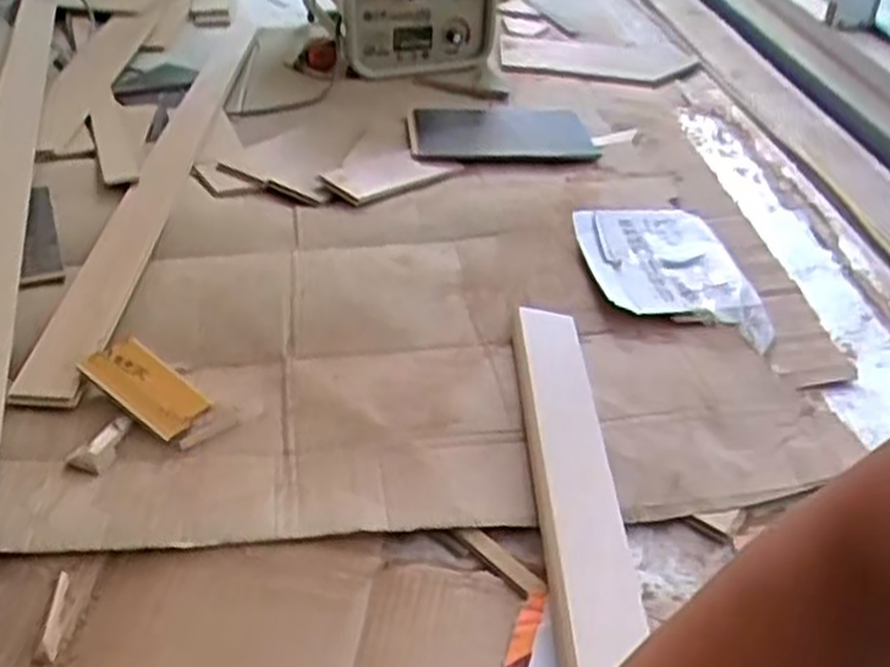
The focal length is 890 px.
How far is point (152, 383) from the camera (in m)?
0.827
